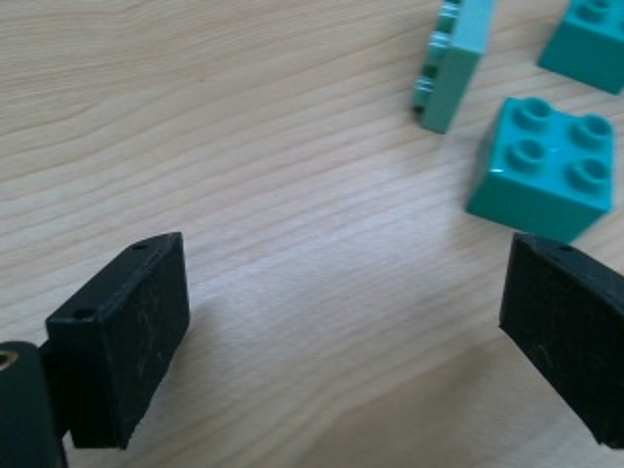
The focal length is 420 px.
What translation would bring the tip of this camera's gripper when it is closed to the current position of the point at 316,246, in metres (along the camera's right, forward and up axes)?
(-0.006, 0.006, 0.004)

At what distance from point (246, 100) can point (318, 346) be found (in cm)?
8.7

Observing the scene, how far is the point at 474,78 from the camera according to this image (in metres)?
0.158

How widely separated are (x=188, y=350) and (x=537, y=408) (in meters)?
0.086

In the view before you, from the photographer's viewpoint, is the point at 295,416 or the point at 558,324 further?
the point at 295,416

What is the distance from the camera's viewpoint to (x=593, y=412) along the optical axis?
6.5 centimetres

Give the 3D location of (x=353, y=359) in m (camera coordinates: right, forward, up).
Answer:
(0.010, 0.105, -0.031)

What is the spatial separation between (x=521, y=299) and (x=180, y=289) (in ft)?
0.226

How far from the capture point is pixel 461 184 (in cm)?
13.4

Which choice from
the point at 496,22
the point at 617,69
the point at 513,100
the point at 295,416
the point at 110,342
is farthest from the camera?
the point at 496,22

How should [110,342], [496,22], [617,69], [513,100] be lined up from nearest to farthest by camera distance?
[110,342] → [513,100] → [617,69] → [496,22]

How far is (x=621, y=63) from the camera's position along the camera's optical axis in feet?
0.489

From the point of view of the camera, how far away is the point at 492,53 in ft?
0.544

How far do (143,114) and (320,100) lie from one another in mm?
60

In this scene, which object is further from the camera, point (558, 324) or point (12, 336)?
point (12, 336)

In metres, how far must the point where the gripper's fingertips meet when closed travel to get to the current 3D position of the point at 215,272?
0.034

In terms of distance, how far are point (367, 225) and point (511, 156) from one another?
0.042m

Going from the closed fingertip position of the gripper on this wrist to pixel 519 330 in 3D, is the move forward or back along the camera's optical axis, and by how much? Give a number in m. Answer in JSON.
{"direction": "back", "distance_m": 0.028}

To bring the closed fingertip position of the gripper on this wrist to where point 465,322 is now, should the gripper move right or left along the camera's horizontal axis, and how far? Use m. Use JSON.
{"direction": "right", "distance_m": 0.033}

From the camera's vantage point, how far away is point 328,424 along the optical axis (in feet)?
0.319

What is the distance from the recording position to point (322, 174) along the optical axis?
132mm

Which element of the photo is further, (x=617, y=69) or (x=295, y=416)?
(x=617, y=69)

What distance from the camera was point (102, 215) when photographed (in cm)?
12.0

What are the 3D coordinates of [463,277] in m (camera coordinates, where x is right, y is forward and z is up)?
(0.042, 0.118, -0.012)

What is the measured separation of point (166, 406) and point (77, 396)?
40mm

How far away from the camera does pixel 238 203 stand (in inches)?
4.91

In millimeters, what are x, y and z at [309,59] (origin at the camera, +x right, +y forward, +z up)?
(-1, 158, 65)
